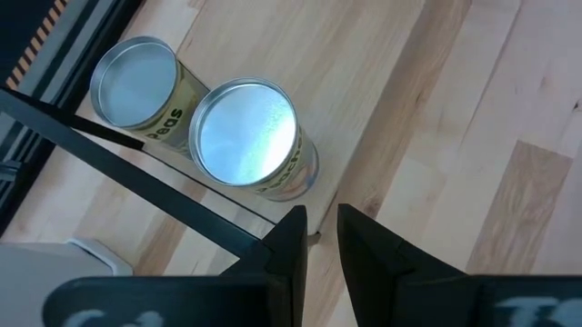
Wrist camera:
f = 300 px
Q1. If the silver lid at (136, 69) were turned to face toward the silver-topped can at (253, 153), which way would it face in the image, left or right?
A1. right

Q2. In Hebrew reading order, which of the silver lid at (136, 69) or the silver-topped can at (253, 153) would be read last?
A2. the silver lid

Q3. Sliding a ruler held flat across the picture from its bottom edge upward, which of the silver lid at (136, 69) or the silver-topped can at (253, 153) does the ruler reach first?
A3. the silver-topped can

